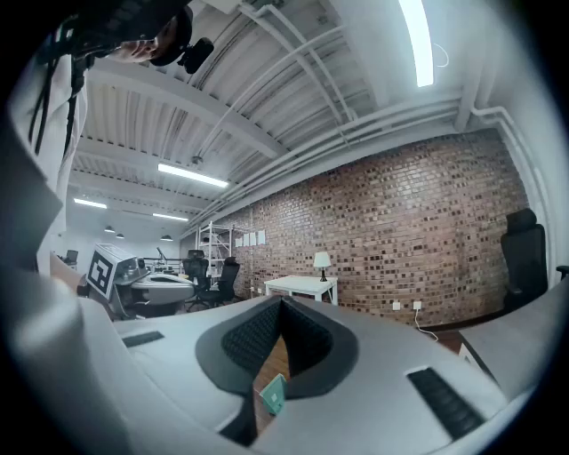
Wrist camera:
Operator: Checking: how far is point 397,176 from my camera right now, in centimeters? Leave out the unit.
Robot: 128.6
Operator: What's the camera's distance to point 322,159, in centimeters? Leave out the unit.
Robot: 195.5
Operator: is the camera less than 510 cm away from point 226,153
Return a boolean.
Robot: true
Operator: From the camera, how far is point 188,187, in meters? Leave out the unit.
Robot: 3.033
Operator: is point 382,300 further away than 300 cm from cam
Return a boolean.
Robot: false
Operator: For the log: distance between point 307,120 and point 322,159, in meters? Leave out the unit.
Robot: 0.634
